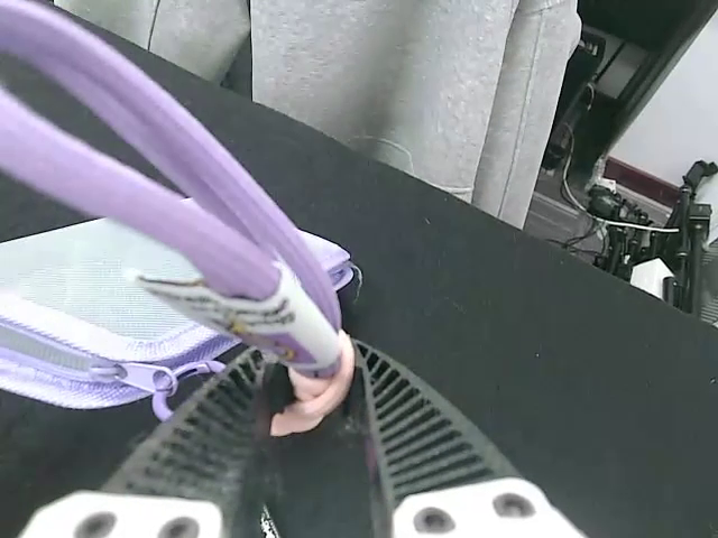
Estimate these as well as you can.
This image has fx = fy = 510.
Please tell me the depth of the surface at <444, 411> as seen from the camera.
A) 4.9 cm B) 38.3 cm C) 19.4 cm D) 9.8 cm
D
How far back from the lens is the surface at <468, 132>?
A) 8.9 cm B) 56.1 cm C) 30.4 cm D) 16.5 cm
B
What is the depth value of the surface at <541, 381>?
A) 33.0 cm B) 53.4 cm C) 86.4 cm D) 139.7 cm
A
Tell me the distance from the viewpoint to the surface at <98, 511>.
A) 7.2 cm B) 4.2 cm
A
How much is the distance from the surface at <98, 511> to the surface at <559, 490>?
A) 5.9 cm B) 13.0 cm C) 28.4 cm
C
